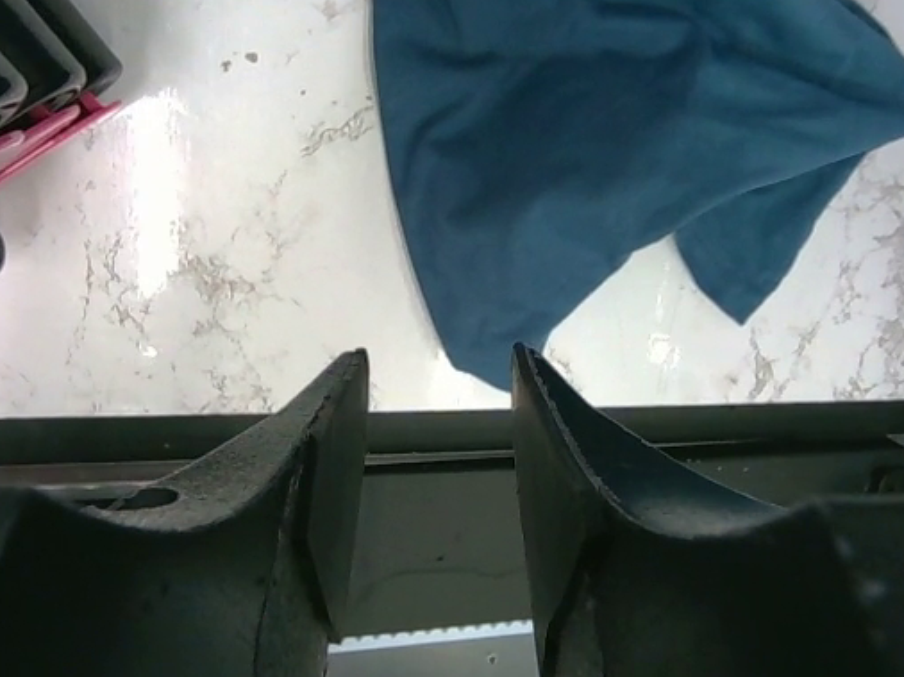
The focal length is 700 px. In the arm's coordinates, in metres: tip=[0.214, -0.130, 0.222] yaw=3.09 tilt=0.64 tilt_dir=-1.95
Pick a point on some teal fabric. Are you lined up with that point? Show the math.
Teal fabric: pixel (610, 75)
Where the gripper would land if lowered straight down: (343, 201)
Offset right in the picture ≈ 0.121 m
Offset up in the picture ≈ 0.059 m
Picture right, in the arm's axes = (cos(yaw), sin(yaw)) = (cos(3.09), sin(3.09)) = (-0.999, 0.052)
Picture up, in the arm's axes = (-sin(yaw), cos(yaw)) = (-0.052, -0.999)
Move = offset right × picture right + offset up × picture up = 0.121 × (-0.999, 0.052) + 0.059 × (-0.052, -0.999) = (-0.124, -0.053) m
New position = tip + move = (0.214, -0.130) + (-0.124, -0.053) = (0.090, -0.183) m
Distance to move = √((-0.124)² + (-0.053)²) = 0.135 m
Lined up (within 0.02 m)? 0.135 ≥ 0.02, so no
